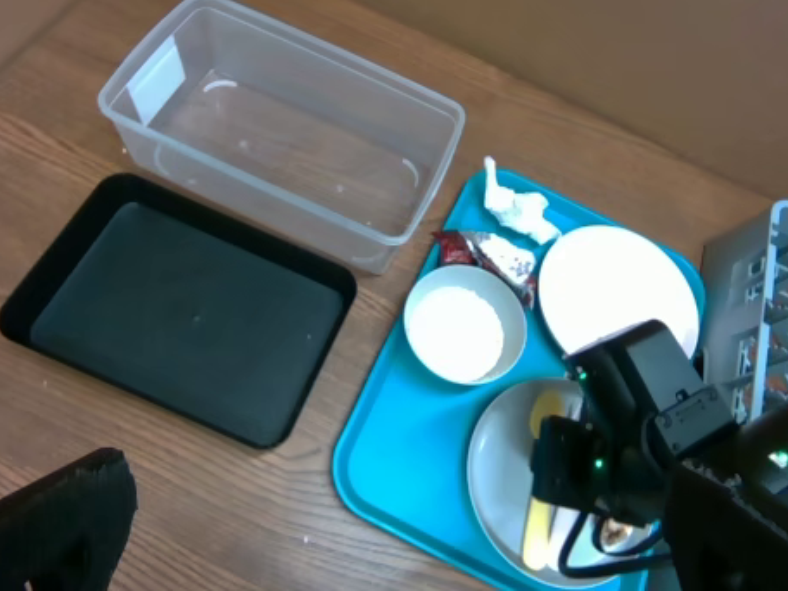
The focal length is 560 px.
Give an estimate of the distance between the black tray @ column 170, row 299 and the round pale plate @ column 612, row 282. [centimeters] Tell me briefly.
46.9 cm
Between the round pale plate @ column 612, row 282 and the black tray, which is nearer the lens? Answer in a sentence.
The black tray is nearer.
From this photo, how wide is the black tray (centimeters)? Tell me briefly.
About 18.8 cm, judging by the image.
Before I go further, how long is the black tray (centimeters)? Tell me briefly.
27.4 cm end to end.
